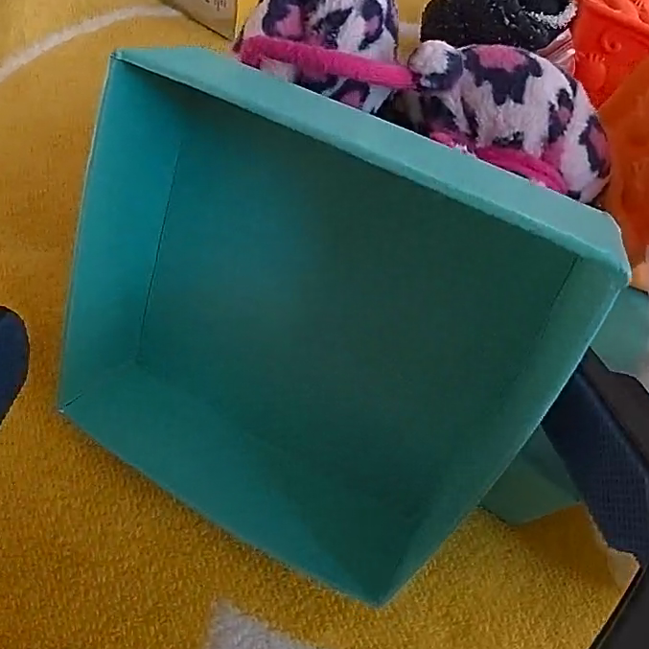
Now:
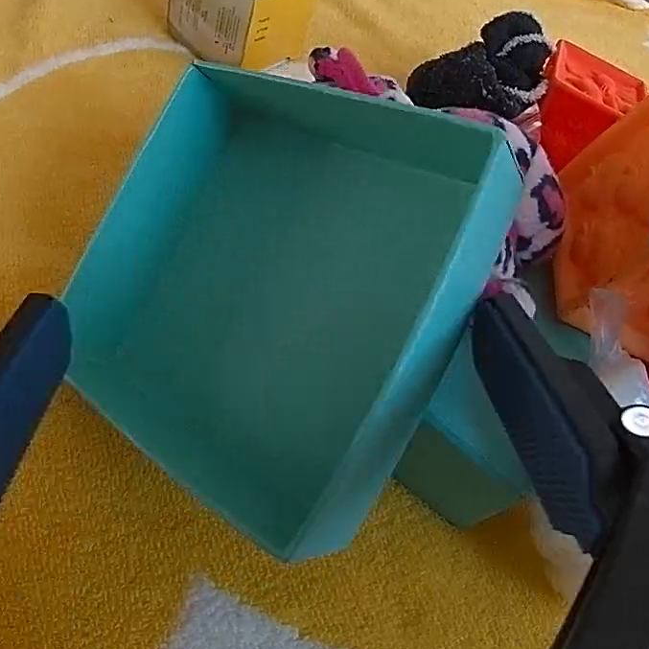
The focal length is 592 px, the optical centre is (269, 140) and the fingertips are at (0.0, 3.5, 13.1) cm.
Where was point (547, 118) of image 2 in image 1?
[581, 44]
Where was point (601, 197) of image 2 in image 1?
out of view
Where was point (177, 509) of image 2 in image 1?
[193, 533]
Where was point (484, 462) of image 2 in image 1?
[534, 465]
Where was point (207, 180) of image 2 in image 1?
[177, 168]
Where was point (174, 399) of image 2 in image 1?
[173, 418]
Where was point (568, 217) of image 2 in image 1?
[616, 158]
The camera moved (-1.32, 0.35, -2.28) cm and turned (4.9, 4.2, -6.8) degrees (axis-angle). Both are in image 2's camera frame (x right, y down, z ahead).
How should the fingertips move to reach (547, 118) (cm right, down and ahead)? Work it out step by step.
Same point in image 1: (581, 44)
Lens distortion: too large to triangulate
Estimated depth ≈ 23.7 cm
Right of the camera ≈ 12.1 cm
Down from the camera ≈ -0.9 cm
Offset = (right, down, depth) - fingertips = (12.1, -0.9, 23.7) - (0.0, 3.5, 13.1) = (12.1, -4.4, 10.6) cm
Would the fingertips close on that exact spot? no
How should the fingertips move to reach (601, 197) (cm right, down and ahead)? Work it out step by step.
Same point in image 1: out of view, so can't triangulate
Estimated depth ≈ 15.9 cm
Right of the camera ≈ 10.1 cm
Down from the camera ≈ 1.7 cm
Offset = (right, down, depth) - fingertips = (10.1, 1.7, 15.9) - (0.0, 3.5, 13.1) = (10.1, -1.8, 2.8) cm
Would the fingertips close on that exact spot? no
